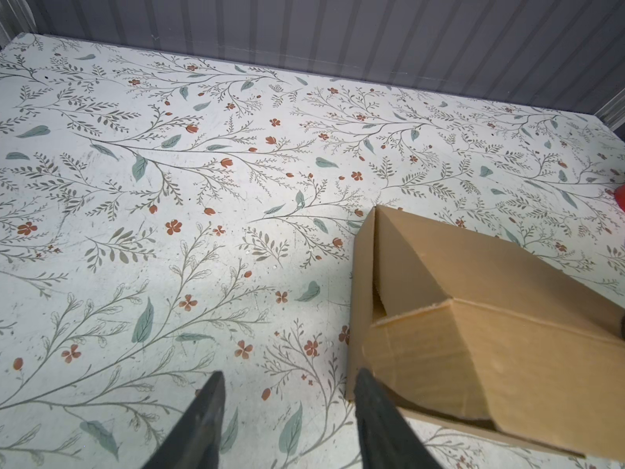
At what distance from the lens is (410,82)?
1.874 feet

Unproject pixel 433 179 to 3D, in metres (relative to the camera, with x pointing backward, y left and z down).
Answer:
(-0.394, -0.171, -0.073)

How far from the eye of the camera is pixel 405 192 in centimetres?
36.5

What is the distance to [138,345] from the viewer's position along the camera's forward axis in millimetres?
197

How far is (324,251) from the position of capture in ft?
0.937

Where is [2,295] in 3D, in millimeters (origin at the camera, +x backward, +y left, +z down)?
(-190, 251, 46)

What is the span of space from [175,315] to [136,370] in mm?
45

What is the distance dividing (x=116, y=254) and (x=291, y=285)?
166 mm

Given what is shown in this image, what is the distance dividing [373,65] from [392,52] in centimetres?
3.8

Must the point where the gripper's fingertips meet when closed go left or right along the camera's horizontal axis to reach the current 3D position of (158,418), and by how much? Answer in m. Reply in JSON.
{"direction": "left", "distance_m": 0.100}

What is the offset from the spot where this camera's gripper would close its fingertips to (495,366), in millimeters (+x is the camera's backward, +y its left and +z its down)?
(-9, -76, -6)

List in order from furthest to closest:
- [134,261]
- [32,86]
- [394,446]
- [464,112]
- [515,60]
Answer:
1. [515,60]
2. [464,112]
3. [32,86]
4. [134,261]
5. [394,446]

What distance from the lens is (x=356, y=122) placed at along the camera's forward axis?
42.9 cm

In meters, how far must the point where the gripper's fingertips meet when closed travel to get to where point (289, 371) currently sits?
0.133

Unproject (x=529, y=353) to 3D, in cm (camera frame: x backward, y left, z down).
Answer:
(-11.1, -8.4, 4.3)

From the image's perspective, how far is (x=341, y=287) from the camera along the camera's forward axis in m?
0.267

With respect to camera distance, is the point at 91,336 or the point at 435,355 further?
the point at 91,336

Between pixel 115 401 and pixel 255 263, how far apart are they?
14.5 cm

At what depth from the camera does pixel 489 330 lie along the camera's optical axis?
11.4cm

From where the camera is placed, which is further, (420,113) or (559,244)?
(420,113)

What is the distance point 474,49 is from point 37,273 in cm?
72.9

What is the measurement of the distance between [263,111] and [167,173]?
174 millimetres

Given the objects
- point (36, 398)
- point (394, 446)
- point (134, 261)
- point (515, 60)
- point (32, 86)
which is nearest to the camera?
point (394, 446)

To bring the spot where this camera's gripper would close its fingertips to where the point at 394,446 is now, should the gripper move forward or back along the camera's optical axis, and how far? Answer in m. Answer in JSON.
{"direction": "back", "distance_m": 0.029}

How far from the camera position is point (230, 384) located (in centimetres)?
19.9

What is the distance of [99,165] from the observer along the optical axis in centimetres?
27.6
